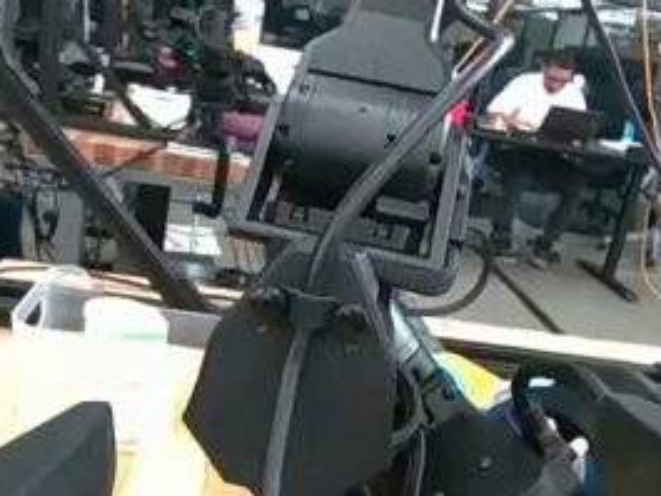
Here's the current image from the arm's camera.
| more remote of the spot at pixel (554, 100) and the spot at pixel (215, 140) | The spot at pixel (554, 100). |
| the spot at pixel (288, 437) camera range | 0.23 metres. |
| camera range to the spot at pixel (540, 153) | 4.05 metres. |
| the spot at pixel (367, 160) z distance from camera | 0.29 metres. |
| shallower of the spot at pixel (175, 95) and the spot at pixel (303, 367) | The spot at pixel (303, 367). |
| straight-line distance the spot at pixel (303, 367) to the spot at pixel (540, 153) | 3.98 metres. |
